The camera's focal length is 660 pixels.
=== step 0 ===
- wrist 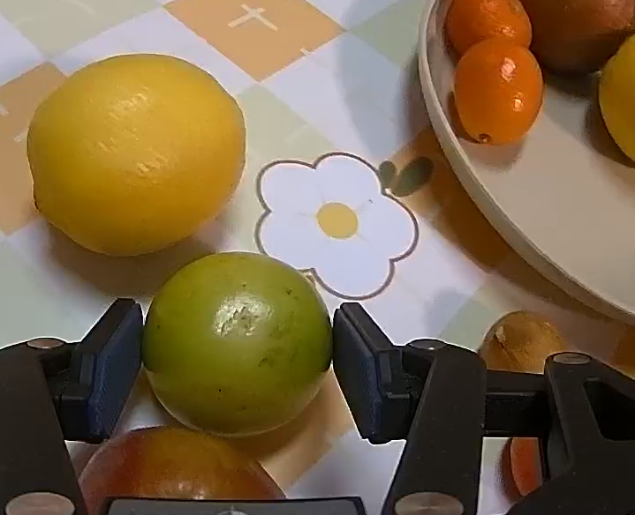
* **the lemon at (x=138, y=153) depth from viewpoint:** 15.6 cm
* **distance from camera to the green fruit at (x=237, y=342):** 13.6 cm
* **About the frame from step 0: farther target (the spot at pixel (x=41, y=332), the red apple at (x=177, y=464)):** the spot at pixel (x=41, y=332)
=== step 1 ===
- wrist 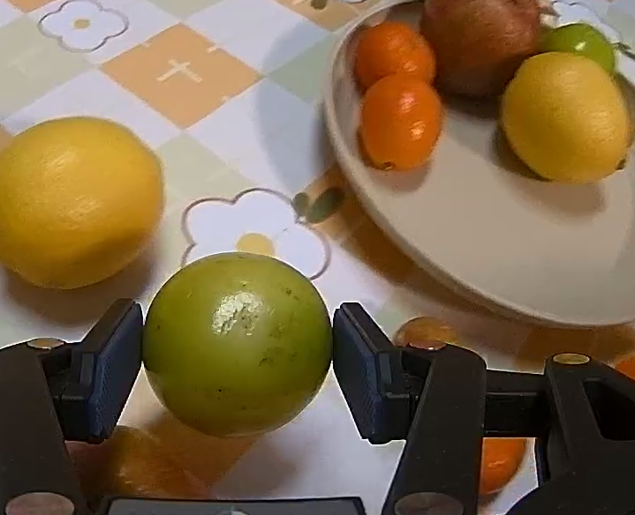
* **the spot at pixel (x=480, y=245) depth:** 26.9 cm
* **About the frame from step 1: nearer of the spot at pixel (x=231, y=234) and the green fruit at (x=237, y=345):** the green fruit at (x=237, y=345)
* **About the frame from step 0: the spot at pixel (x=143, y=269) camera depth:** 19.1 cm
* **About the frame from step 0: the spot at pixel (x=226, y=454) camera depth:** 12.4 cm
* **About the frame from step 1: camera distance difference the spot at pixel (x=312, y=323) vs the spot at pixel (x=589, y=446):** 7.3 cm
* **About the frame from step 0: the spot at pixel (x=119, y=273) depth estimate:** 18.8 cm
